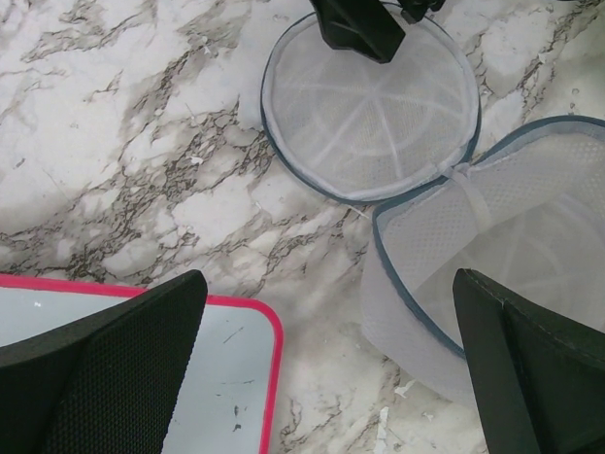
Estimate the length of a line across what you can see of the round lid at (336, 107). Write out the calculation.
True size ~ 16.4 cm
Edges: (261, 105), (476, 113)
Size in the image = sqrt((476 - 261)**2 + (113 - 105)**2) = 215 px
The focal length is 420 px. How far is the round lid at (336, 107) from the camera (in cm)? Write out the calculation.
Depth = focal length * true size / size in the image = 420 * 16.4 / 215 = 32.0 cm
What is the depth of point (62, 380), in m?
0.074
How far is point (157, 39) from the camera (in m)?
0.318
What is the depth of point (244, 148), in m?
0.311
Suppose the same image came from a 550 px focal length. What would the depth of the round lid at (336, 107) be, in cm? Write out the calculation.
Depth = focal length * true size / size in the image = 550 * 16.4 / 215 = 42.0 cm
